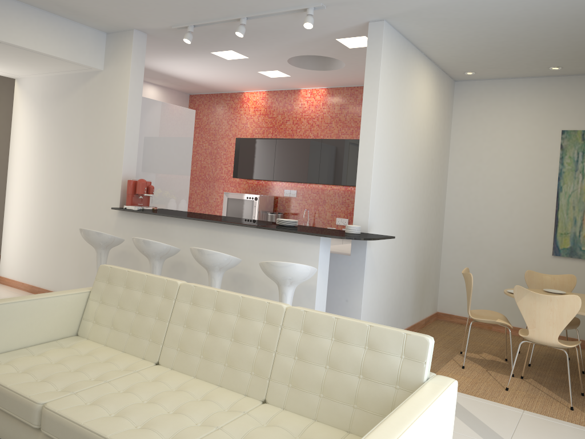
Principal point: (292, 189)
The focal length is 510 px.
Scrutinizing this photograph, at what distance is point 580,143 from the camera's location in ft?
19.5

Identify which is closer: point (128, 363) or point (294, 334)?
point (294, 334)

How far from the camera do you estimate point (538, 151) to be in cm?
619

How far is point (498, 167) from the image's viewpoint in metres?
6.43

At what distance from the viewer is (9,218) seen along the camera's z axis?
6.75m

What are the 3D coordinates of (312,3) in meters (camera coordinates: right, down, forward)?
(0.17, -1.63, 4.42)

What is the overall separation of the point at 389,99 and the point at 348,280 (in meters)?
1.79

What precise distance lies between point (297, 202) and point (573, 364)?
4.29 meters

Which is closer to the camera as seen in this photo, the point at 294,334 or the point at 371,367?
the point at 371,367

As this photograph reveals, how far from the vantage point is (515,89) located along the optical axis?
6371 millimetres

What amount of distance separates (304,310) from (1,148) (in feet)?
25.1

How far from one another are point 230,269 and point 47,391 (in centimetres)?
228

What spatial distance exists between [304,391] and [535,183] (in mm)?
4831

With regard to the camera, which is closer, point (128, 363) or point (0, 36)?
point (128, 363)

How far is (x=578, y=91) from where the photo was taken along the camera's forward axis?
19.7 ft

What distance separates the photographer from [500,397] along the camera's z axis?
4138 millimetres

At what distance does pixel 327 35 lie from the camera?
528 centimetres

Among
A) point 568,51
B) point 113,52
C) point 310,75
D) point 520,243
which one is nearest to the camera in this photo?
point 568,51

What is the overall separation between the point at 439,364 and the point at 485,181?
2.66 m

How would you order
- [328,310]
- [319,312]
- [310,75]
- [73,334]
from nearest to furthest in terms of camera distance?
[319,312], [73,334], [328,310], [310,75]

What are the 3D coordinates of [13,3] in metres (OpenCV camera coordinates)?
(-2.72, -1.82, 4.95)

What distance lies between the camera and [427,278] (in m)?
6.28

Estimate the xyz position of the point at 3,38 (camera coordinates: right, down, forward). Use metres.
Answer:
(-2.79, -1.46, 4.88)
